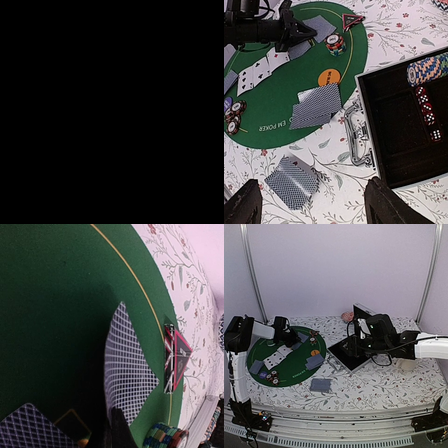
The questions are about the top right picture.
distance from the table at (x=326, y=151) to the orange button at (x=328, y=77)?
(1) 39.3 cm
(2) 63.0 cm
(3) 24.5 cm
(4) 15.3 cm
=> (4)
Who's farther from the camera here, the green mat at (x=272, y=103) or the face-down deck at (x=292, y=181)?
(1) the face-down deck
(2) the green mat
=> (2)
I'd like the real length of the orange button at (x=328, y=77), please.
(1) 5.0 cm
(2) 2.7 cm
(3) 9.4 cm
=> (1)
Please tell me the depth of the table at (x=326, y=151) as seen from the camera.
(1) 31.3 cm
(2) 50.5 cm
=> (1)
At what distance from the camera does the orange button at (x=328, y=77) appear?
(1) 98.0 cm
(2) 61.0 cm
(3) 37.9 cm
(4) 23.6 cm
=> (3)
